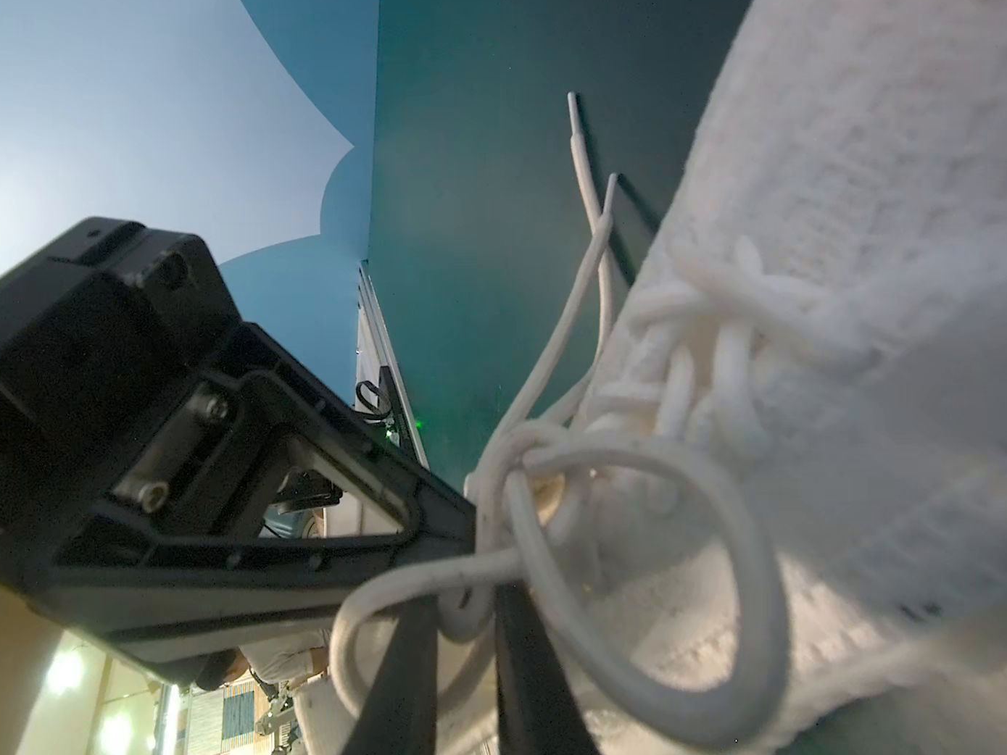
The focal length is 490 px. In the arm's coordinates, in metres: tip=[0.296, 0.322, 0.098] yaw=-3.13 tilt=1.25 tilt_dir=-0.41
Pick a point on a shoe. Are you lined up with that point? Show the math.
Shoe: at (926, 299)
Spot straight below the gripper: (455, 598)
Gap right in the image ≈ 0.048 m
Gap up in the image ≈ 0.054 m
Image right, in the arm's axes = (cos(yaw), sin(yaw)) = (cos(-3.13), sin(-3.13)) = (-1.000, -0.012)
Image up, in the arm's axes = (-sin(yaw), cos(yaw)) = (0.012, -1.000)
Move = gap right × image right + gap up × image up = 0.048 × (-1.000, -0.012) + 0.054 × (0.012, -1.000) = (-0.047, -0.055) m
New position = tip + move = (0.296, 0.322) + (-0.047, -0.055) = (0.249, 0.267) m
Length of the move = √((-0.047)² + (-0.055)²) = 0.072 m
Lined up (within 0.02 m)? 0.072 ≥ 0.02, so no
